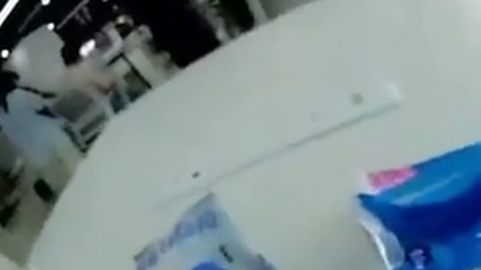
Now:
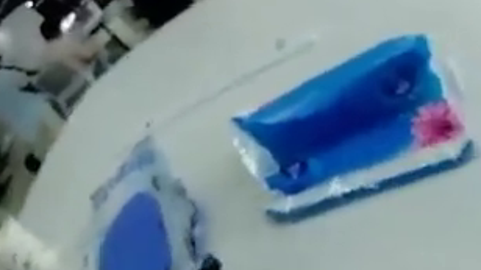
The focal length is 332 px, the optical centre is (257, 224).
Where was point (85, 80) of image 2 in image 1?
[102, 111]
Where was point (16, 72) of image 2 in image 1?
[32, 94]
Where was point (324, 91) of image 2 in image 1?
[462, 175]
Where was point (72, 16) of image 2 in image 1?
[92, 43]
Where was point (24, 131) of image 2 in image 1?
[35, 155]
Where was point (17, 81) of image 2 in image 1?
[33, 104]
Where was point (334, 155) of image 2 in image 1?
[465, 245]
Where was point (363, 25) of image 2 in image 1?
[451, 87]
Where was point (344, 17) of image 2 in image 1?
[425, 75]
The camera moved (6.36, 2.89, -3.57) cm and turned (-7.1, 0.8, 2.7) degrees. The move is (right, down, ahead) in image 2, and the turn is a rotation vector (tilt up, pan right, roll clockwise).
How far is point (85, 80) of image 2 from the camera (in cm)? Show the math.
Same point in image 1: (102, 111)
Lens distortion: too large to triangulate
Depth ~ 236.4 cm
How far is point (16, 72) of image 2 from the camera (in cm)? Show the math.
Same point in image 1: (32, 94)
Lens distortion: too large to triangulate
Depth ~ 197.2 cm
